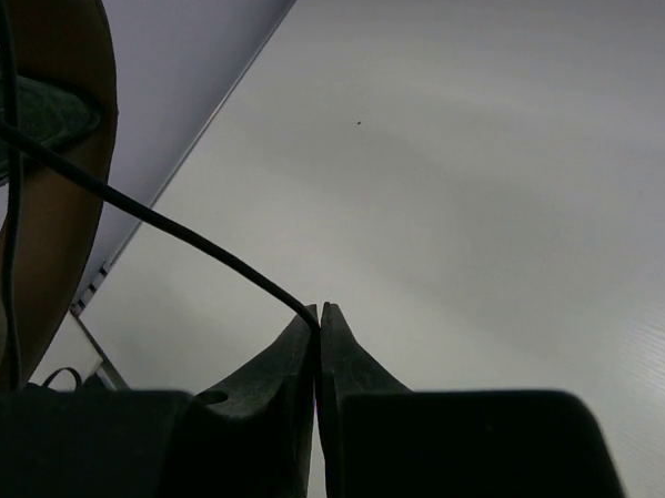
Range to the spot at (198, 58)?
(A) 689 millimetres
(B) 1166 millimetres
(A) 689 millimetres
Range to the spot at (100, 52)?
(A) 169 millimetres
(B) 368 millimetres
(A) 169 millimetres
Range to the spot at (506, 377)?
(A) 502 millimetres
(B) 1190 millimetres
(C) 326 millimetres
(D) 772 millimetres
(C) 326 millimetres
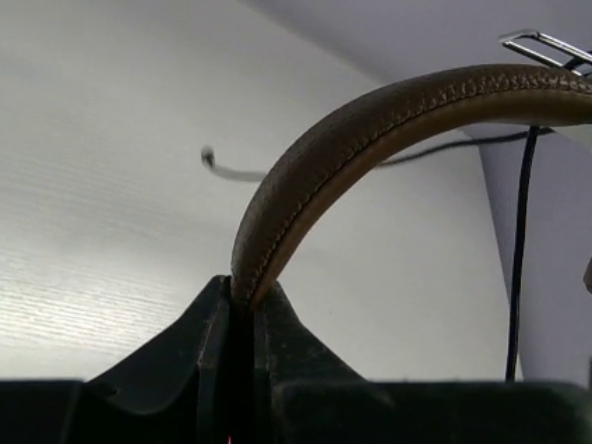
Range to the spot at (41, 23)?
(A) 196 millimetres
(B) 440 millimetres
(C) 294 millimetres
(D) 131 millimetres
(B) 440 millimetres
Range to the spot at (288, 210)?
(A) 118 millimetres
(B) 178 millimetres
(A) 118 millimetres
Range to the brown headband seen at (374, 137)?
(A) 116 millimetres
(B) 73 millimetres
(A) 116 millimetres
